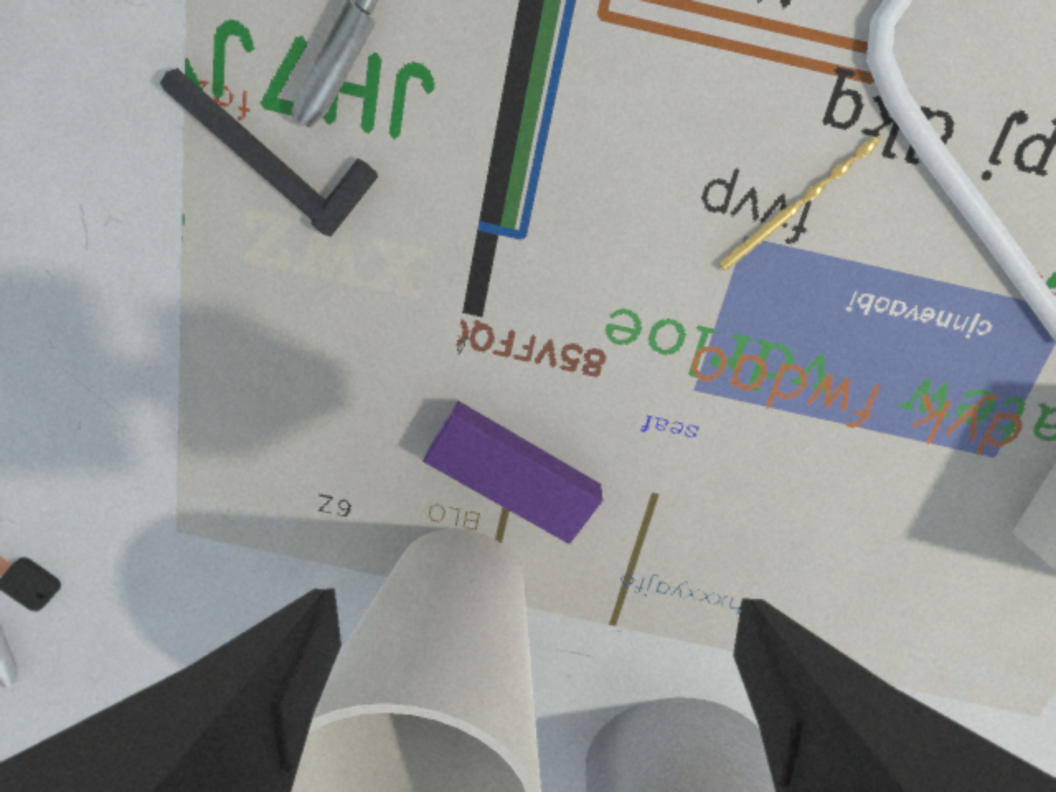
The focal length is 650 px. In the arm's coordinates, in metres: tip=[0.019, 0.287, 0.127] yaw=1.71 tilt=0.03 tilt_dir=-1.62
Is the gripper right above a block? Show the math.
Block: pixel (513, 472)
Going straight down, the gripper lands at: (552, 391)
Error right in the image ≈ -0.013 m
Error up in the image ≈ -0.025 m
Image right, in the arm's axes = (cos(yaw), sin(yaw)) = (cos(1.71), sin(1.71)) = (-0.139, 0.990)
Image up, in the arm's axes = (-sin(yaw), cos(yaw)) = (-0.990, -0.139)
Move = error right * image right + error up * image up = -0.013 * (-0.139, 0.990) + (-0.025) * (-0.990, -0.139) = (0.027, -0.009) m
New position = tip + move = (0.019, 0.287) + (0.027, -0.009) = (0.046, 0.278) m
Distance to move = sqrt(0.027^2 + (-0.009)^2) = 0.028 m
Lined up (within 0.02 m)? 0.028 >= 0.02, so no
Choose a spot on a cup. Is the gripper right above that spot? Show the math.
Cup: pixel (434, 669)
Going straight down, the gripper lands at: (552, 391)
Error right in the image ≈ -0.029 m
Error up in the image ≈ -0.050 m
Image right, in the arm's axes = (cos(yaw), sin(yaw)) = (cos(1.71), sin(1.71)) = (-0.139, 0.990)
Image up, in the arm's axes = (-sin(yaw), cos(yaw)) = (-0.990, -0.139)
Move = error right * image right + error up * image up = -0.029 * (-0.139, 0.990) + (-0.050) * (-0.990, -0.139) = (0.054, -0.022) m
New position = tip + move = (0.019, 0.287) + (0.054, -0.022) = (0.073, 0.265) m
Distance to move = sqrt(0.054^2 + (-0.022)^2) = 0.058 m
Lined up (within 0.02 m)? 0.058 >= 0.02, so no
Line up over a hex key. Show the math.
Hex key: pixel (269, 162)
Going straight down, the gripper lands at: (552, 391)
Error right in the image ≈ -0.091 m
Error up in the image ≈ 0.077 m
Image right, in the arm's axes = (cos(yaw), sin(yaw)) = (cos(1.71), sin(1.71)) = (-0.139, 0.990)
Image up, in the arm's axes = (-sin(yaw), cos(yaw)) = (-0.990, -0.139)
Move = error right * image right + error up * image up = -0.091 * (-0.139, 0.990) + 0.077 * (-0.990, -0.139) = (-0.064, -0.101) m
New position = tip + move = (0.019, 0.287) + (-0.064, -0.101) = (-0.045, 0.186) m
Distance to move = sqrt((-0.064)^2 + (-0.101)^2) = 0.120 m
Lined up before moving (within 0.02 m)? 0.120 >= 0.02, so no
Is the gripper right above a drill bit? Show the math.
Drill bit: pixel (796, 207)
Going straight down, the gripper lands at: (552, 391)
Error right in the image ≈ 0.075 m
Error up in the image ≈ 0.066 m
Image right, in the arm's axes = (cos(yaw), sin(yaw)) = (cos(1.71), sin(1.71)) = (-0.139, 0.990)
Image up, in the arm's axes = (-sin(yaw), cos(yaw)) = (-0.990, -0.139)
Move = error right * image right + error up * image up = 0.075 * (-0.139, 0.990) + 0.066 * (-0.990, -0.139) = (-0.076, 0.065) m
New position = tip + move = (0.019, 0.287) + (-0.076, 0.065) = (-0.057, 0.352) m
Distance to move = sqrt((-0.076)^2 + 0.065^2) = 0.100 m
Lined up (within 0.02 m)? 0.100 >= 0.02, so no
